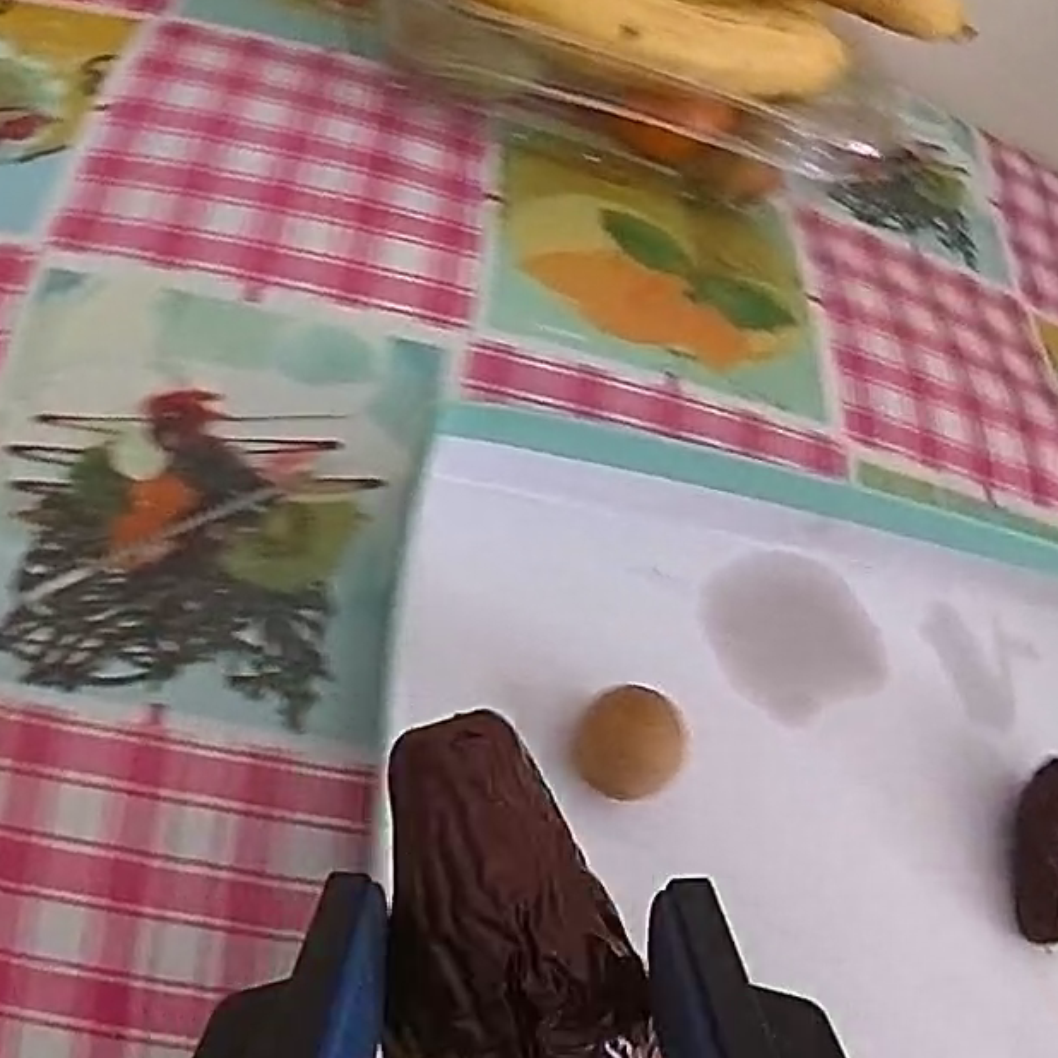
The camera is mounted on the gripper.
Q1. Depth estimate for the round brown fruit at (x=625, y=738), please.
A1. 23.2 centimetres.

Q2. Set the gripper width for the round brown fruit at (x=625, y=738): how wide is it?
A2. 2.5 centimetres.

